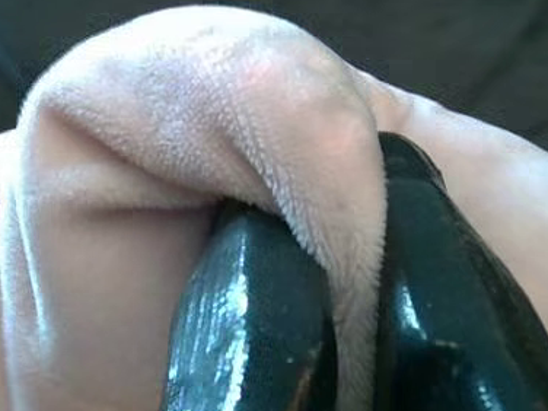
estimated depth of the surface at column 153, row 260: 8.1 cm
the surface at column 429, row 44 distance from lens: 50.3 cm
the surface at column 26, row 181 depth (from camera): 8.4 cm
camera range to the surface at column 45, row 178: 8.2 cm
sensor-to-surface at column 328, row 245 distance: 6.3 cm
